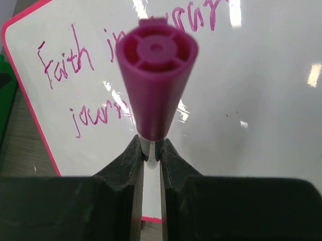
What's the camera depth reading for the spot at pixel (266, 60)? 16.1 cm.
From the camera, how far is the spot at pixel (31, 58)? 25.9 cm.
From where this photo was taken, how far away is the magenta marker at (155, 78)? 4.4 cm.
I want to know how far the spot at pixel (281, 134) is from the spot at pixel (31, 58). 28.5 cm.
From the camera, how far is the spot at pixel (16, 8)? 66.3 cm.
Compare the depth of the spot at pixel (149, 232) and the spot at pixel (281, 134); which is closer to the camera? The spot at pixel (281, 134).
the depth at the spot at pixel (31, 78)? 27.4 cm.
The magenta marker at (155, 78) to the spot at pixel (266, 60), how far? 14.5 cm.
